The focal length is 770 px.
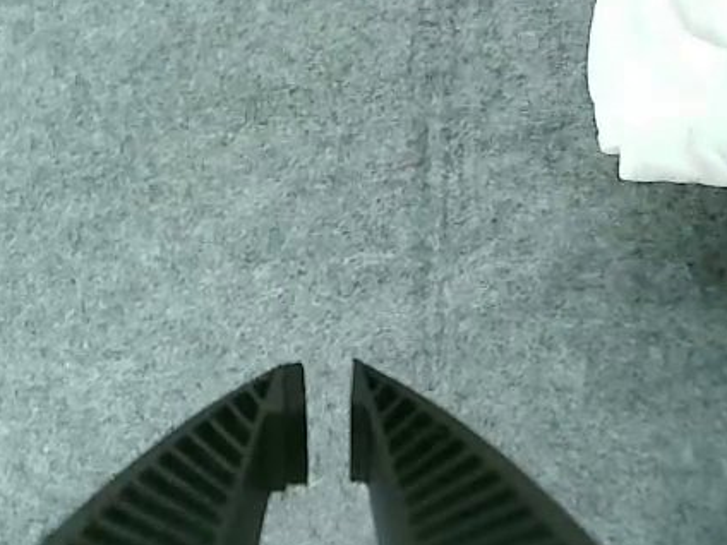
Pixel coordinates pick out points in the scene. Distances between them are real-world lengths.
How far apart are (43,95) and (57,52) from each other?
0.019 m

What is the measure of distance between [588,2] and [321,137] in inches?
3.86

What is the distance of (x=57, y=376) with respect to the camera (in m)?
0.303

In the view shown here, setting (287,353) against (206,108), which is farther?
(206,108)

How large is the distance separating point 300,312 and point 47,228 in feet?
0.398

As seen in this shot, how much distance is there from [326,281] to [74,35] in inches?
6.29

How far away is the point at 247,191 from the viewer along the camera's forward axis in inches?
11.10

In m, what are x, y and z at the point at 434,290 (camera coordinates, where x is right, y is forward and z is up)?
(0.023, 0.252, -0.006)

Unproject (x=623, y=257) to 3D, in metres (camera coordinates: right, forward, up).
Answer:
(0.077, 0.232, 0.004)

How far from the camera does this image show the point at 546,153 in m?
0.244

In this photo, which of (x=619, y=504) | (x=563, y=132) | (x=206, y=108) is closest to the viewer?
(x=619, y=504)

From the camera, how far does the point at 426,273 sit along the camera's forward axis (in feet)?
0.833

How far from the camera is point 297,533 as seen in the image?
259mm

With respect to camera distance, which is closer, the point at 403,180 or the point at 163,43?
the point at 403,180

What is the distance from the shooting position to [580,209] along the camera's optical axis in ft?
0.783

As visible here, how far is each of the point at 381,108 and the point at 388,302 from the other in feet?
0.221

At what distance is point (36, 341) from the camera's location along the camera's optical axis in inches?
12.15

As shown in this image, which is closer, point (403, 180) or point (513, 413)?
point (513, 413)

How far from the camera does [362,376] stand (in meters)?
0.132

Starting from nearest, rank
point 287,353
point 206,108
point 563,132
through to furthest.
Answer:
point 563,132
point 287,353
point 206,108

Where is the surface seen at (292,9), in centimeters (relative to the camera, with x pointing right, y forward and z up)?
(-2.6, 28.4, 9.7)

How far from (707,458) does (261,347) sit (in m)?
0.144

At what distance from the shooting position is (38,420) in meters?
0.304
